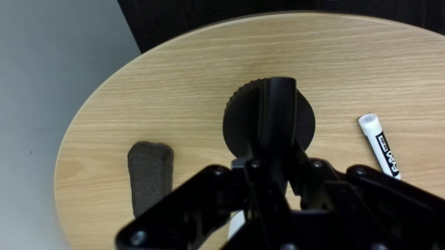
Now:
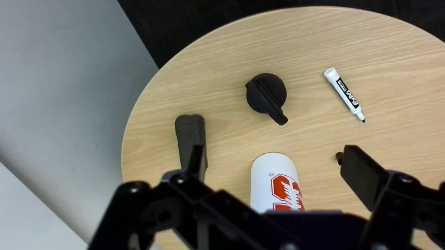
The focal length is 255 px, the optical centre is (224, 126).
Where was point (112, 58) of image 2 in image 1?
[81, 36]
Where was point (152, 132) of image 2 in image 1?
[98, 157]
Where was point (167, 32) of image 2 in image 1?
[158, 13]
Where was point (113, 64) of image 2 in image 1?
[79, 44]
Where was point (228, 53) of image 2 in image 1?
[220, 67]
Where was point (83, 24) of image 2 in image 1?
out of view
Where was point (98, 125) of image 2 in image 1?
[41, 124]
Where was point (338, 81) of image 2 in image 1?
[378, 136]
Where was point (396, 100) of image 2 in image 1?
out of view
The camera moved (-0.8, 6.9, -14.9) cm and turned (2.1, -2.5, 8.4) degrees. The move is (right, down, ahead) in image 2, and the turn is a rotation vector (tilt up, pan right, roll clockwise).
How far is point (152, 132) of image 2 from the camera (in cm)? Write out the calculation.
Same point in image 1: (98, 157)
Lens distortion: small
With the camera's turn undone = (98, 157) rotated by (-2.1, 2.5, -8.4) degrees = (117, 183)
Disparity in y = 183 - 132 = 51 px
Pixels from centre = 183 - 126 = 57 px
Depth = (focal length × move down - pixels from centre × move ahead) / disparity = (255 × 6.9 - 57 × (-14.9)) / 51 = (1759.5 - (-849.3)) / 51 = 2608.8 / 51 = 51.2 cm
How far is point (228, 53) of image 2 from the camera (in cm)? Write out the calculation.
Same point in image 1: (220, 67)
Lens distortion: small
With the camera's turn undone = (220, 67) rotated by (-2.1, 2.5, -8.4) degrees = (223, 77)
Disparity in y = 77 - 53 = 24 px
Pixels from centre = 77 - 126 = -49 px
Depth = (focal length × move down - pixels from centre × move ahead) / disparity = (255 × 6.9 - (-49) × (-14.9)) / 24 = (1759.5 - 730.1) / 24 = 1029.4 / 24 = 42.9 cm
